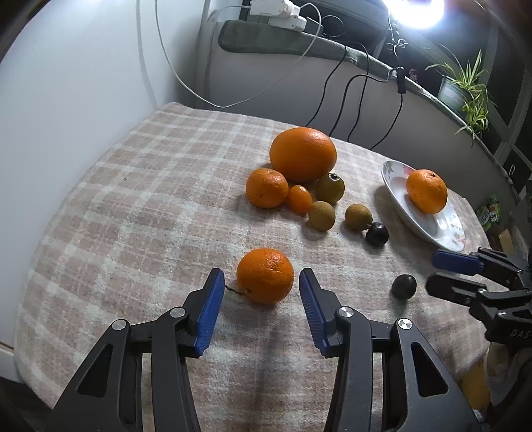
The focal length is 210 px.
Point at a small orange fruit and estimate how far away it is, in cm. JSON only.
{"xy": [265, 272], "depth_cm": 11.5}
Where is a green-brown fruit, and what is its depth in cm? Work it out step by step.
Position in the image: (322, 216)
Endpoints: (310, 209), (334, 222)
Span in the image = √((334 − 310)² + (222 − 209)²) = 27 px
Physical span ≈ 2.5 cm
Distance = focal length × physical span / span in the image = 210 × 2.5 / 27 = 19.4 cm
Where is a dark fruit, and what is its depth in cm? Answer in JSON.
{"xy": [403, 287], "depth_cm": 13.9}
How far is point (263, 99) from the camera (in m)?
0.416
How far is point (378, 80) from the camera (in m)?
0.276
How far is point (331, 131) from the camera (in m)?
0.458
